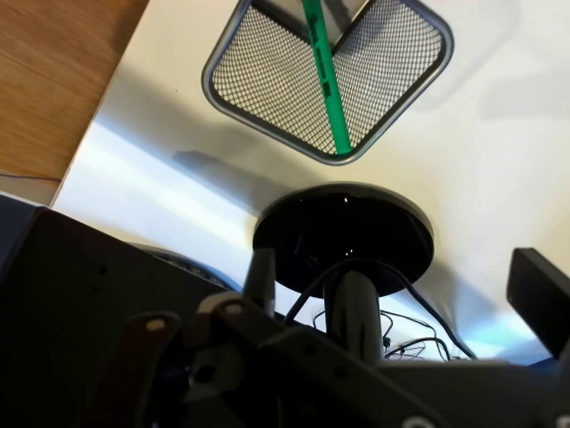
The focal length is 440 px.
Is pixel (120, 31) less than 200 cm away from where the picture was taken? Yes.
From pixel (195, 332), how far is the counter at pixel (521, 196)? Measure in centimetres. 41.0
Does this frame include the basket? Yes.
